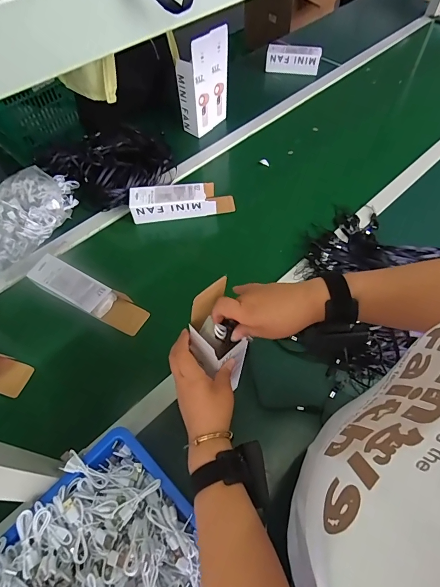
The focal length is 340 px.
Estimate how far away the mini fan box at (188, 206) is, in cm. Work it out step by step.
Edge pixels: (128, 207), (232, 197)
Real size: about 25.1 cm
Size in pixels = sqrt((232 - 128)^2 + (207 - 197)^2) = 104 px
Distance = focal length * real size / size in pixels = 340 * 25.1 / 104 = 82.1 cm
